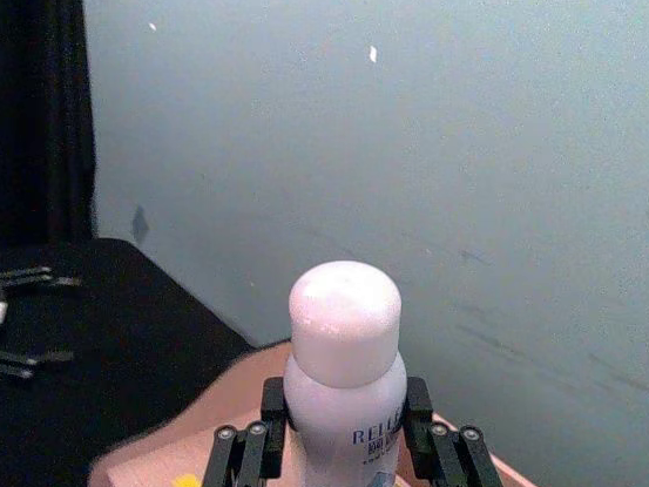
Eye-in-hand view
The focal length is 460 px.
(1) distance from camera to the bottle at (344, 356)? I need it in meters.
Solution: around 0.125 m
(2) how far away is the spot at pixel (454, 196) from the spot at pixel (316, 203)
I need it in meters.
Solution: around 0.162 m
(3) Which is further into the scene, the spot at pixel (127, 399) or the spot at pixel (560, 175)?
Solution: the spot at pixel (127, 399)
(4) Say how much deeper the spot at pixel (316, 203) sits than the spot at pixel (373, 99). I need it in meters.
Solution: around 0.076 m
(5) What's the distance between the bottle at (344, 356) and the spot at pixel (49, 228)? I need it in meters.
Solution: around 0.969 m
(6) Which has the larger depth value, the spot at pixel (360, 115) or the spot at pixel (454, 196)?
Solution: the spot at pixel (360, 115)
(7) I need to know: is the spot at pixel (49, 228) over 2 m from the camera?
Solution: nope
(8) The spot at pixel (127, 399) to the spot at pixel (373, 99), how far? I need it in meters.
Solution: around 0.386 m
